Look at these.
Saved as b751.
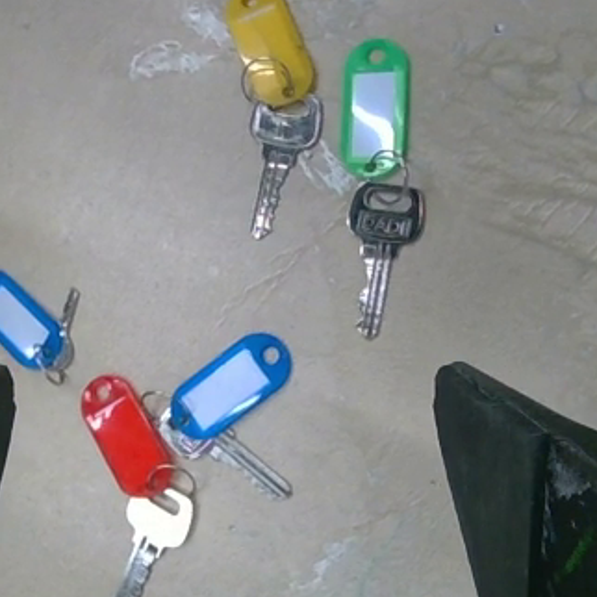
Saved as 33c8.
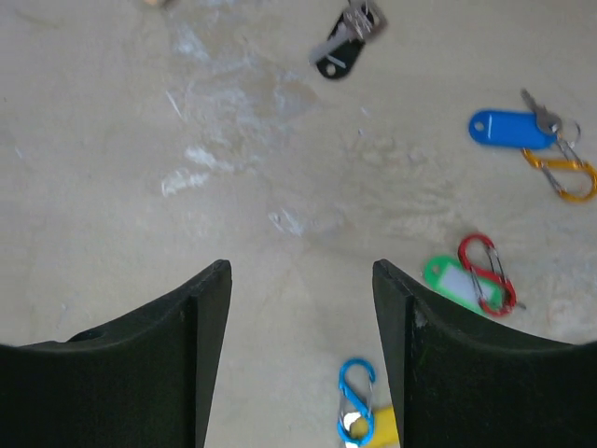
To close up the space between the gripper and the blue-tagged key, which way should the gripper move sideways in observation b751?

left

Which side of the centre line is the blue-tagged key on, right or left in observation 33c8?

right

